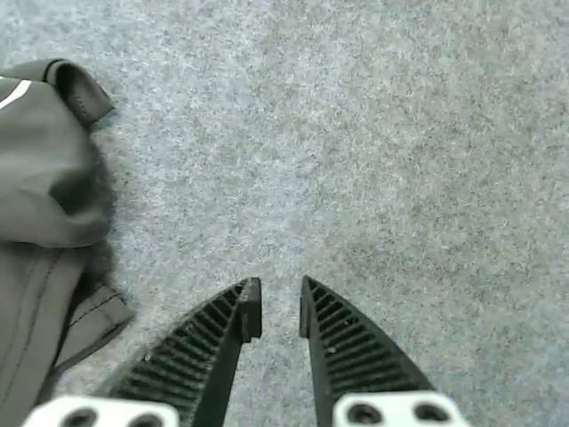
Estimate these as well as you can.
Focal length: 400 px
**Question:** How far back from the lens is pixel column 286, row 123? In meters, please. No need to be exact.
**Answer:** 0.19

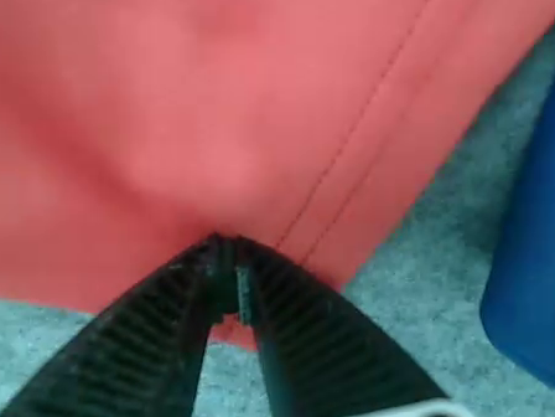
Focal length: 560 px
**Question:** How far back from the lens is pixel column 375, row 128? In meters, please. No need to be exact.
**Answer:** 0.11

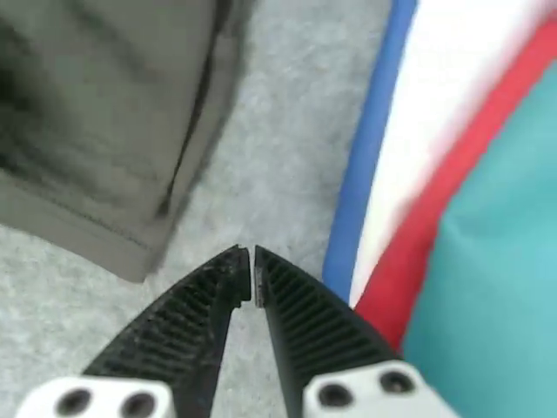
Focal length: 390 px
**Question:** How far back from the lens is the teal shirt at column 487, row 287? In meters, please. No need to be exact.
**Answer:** 0.10

